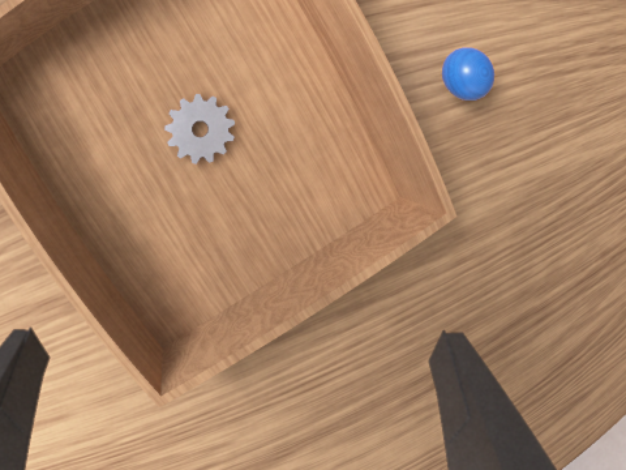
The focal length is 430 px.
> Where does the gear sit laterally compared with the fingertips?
Close to 2.7 centimetres left.
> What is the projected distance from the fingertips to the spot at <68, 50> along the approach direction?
Around 19.3 centimetres to go.
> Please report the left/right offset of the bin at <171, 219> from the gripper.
Around 5.4 centimetres left.
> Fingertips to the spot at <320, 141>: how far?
It's 20.4 centimetres.
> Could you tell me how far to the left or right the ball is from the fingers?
Something like 14.7 centimetres right.
